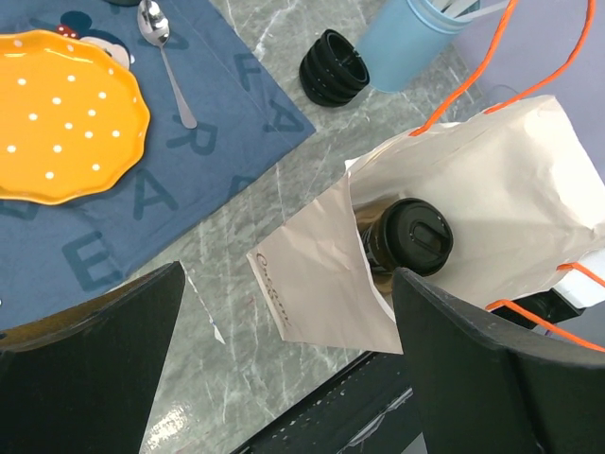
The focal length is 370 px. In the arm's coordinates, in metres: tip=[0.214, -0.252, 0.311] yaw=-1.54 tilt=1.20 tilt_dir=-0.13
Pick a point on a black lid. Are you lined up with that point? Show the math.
Black lid: pixel (419, 238)
Where the gripper would land if it went straight down: (198, 314)
Error right in the picture ≈ 0.210 m
Error up in the picture ≈ 0.079 m
Picture right, in the arm's axes = (cos(yaw), sin(yaw)) = (cos(-1.54), sin(-1.54)) = (0.031, -1.000)
Picture up, in the arm's axes = (-sin(yaw), cos(yaw)) = (1.000, 0.031)
Move = error right × picture right + error up × picture up = 0.210 × (0.031, -1.000) + 0.079 × (1.000, 0.031) = (0.086, -0.208) m
Target = tip + move = (0.214, -0.252) + (0.086, -0.208) = (0.300, -0.460) m
Distance to move = √(0.086² + (-0.208)²) = 0.225 m
Lined up (within 0.02 m)? 0.225 ≥ 0.02, so no
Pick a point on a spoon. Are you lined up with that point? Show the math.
Spoon: pixel (152, 21)
Where the gripper would land if it went straight down: (198, 314)
Error right in the picture ≈ -0.090 m
Error up in the picture ≈ 0.348 m
Picture right, in the arm's axes = (cos(yaw), sin(yaw)) = (cos(-1.54), sin(-1.54)) = (0.031, -1.000)
Picture up, in the arm's axes = (-sin(yaw), cos(yaw)) = (1.000, 0.031)
Move = error right × picture right + error up × picture up = -0.090 × (0.031, -1.000) + 0.348 × (1.000, 0.031) = (0.345, 0.101) m
Target = tip + move = (0.214, -0.252) + (0.345, 0.101) = (0.559, -0.151) m
Distance to move = √(0.345² + 0.101²) = 0.359 m
Lined up (within 0.02 m)? 0.359 ≥ 0.02, so no
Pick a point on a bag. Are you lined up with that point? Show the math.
Bag: pixel (513, 182)
Where the gripper would land if it went straight down: (198, 314)
Error right in the picture ≈ 0.249 m
Error up in the picture ≈ 0.115 m
Picture right, in the arm's axes = (cos(yaw), sin(yaw)) = (cos(-1.54), sin(-1.54)) = (0.031, -1.000)
Picture up, in the arm's axes = (-sin(yaw), cos(yaw)) = (1.000, 0.031)
Move = error right × picture right + error up × picture up = 0.249 × (0.031, -1.000) + 0.115 × (1.000, 0.031) = (0.123, -0.245) m
Target = tip + move = (0.214, -0.252) + (0.123, -0.245) = (0.337, -0.497) m
Distance to move = √(0.123² + (-0.245)²) = 0.274 m
Lined up (within 0.02 m)? 0.274 ≥ 0.02, so no
